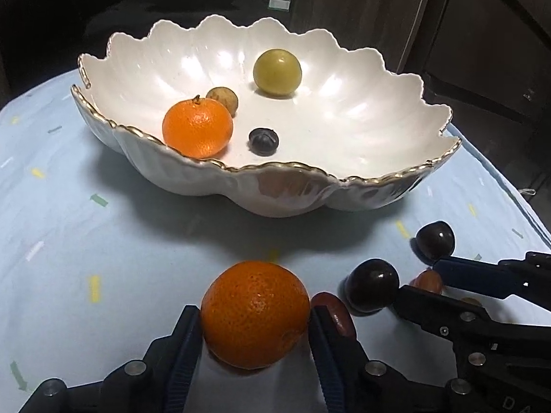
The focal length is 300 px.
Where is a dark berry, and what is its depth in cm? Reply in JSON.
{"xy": [264, 141], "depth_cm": 19.4}
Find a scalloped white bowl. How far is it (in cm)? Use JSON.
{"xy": [360, 137], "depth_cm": 23.4}
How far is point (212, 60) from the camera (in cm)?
26.3
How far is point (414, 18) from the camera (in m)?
0.476
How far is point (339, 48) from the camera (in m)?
0.263
